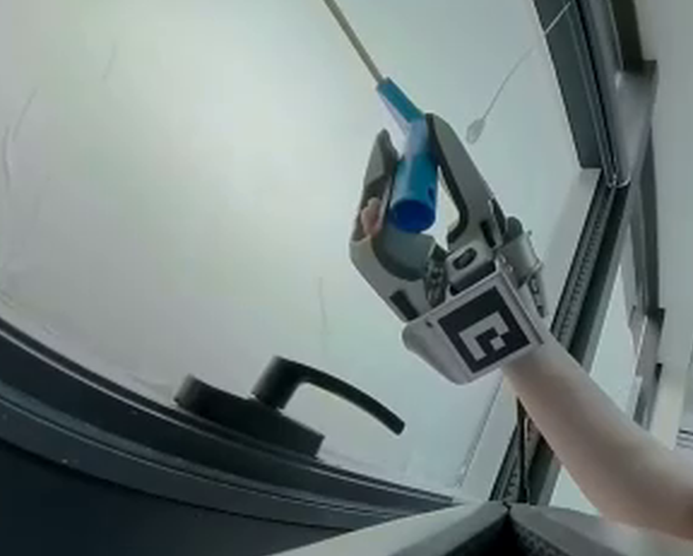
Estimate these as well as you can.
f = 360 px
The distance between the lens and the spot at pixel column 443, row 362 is 221 mm.
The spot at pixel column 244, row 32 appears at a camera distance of 278 mm.
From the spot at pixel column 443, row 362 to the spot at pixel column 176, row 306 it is 184 mm.
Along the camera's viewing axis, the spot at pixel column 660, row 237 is 1395 mm out.
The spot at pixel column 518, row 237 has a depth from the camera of 244 mm.
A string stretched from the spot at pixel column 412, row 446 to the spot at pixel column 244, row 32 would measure 449 mm.
